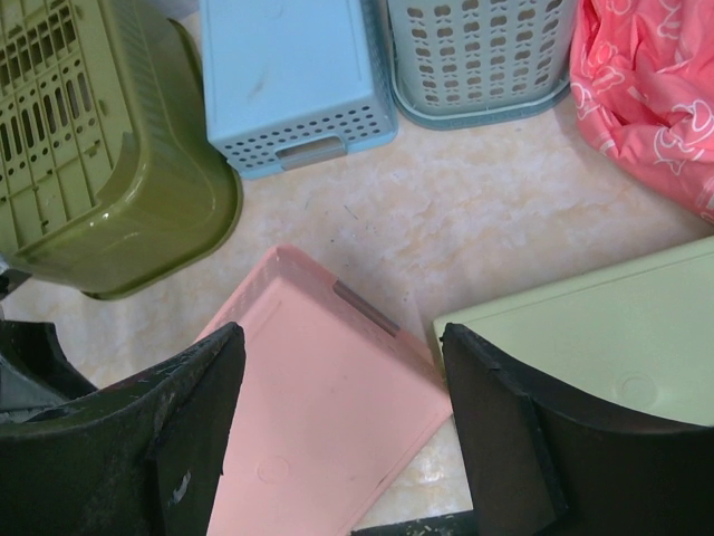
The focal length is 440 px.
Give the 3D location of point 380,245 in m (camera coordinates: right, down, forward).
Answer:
(0.027, -0.030, 0.490)

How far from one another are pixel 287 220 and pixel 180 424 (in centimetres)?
44.9

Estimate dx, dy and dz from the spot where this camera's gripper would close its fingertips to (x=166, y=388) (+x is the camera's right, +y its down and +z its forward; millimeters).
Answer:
(-35, 4, -60)

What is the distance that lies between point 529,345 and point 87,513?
34.2 centimetres

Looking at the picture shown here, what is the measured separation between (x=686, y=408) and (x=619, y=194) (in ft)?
0.695

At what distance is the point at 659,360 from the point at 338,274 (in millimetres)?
310

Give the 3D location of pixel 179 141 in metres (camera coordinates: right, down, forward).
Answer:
(-0.190, -0.139, 0.464)

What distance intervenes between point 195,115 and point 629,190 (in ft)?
1.593

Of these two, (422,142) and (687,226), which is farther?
(422,142)

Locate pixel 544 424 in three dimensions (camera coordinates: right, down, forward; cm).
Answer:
(3.2, 2.6, 7.4)

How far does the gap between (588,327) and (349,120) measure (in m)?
0.308

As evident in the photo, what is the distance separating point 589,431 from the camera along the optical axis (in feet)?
0.199

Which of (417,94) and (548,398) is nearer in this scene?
(548,398)

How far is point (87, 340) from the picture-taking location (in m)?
0.581

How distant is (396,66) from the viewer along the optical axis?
1.621 ft

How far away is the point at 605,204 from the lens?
432 millimetres

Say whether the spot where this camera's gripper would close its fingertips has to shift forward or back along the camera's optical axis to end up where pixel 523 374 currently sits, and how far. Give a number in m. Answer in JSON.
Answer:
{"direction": "back", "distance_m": 0.051}

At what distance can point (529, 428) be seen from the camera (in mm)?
79

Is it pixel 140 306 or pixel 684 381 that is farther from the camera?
pixel 140 306

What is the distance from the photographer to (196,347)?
116mm

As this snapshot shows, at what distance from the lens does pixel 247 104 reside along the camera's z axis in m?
0.469

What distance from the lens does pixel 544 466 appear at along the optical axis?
0.240 feet

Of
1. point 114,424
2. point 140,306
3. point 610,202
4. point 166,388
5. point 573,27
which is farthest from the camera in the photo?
point 140,306

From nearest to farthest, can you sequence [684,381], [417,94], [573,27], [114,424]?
[114,424] < [684,381] < [573,27] < [417,94]

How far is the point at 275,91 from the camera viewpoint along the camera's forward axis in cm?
46.2

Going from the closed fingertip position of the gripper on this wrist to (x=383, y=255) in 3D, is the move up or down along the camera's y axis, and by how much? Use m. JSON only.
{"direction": "up", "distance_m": 0.038}

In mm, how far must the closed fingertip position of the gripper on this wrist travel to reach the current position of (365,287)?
338
